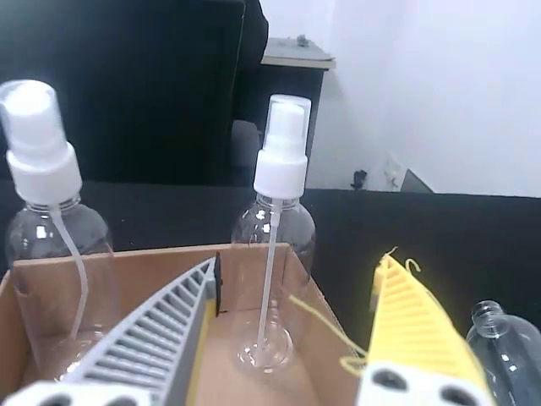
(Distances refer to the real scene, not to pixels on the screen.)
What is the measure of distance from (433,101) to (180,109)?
2.959 ft

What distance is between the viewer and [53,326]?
0.584ft

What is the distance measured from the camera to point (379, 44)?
4.563 feet

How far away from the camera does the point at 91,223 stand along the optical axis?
168mm

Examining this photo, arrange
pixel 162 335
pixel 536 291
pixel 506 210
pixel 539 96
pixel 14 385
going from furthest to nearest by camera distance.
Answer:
pixel 539 96 > pixel 506 210 > pixel 536 291 > pixel 14 385 > pixel 162 335

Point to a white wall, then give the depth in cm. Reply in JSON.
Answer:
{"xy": [439, 94], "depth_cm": 113.0}

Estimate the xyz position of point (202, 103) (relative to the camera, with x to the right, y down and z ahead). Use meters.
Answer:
(-0.083, -0.134, 0.545)

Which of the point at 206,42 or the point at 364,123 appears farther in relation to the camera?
the point at 364,123

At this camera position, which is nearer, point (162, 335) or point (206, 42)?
point (162, 335)

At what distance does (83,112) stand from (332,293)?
16.59 inches

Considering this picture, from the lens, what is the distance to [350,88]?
1492 mm

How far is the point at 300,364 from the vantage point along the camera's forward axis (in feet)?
0.750

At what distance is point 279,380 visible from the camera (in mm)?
224

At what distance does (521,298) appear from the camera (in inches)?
13.03

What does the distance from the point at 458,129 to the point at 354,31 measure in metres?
0.587

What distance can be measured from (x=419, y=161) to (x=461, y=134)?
20.7cm

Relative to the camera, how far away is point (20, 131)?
0.443 feet

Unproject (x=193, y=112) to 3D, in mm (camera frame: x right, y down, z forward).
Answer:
(-96, -122, 548)
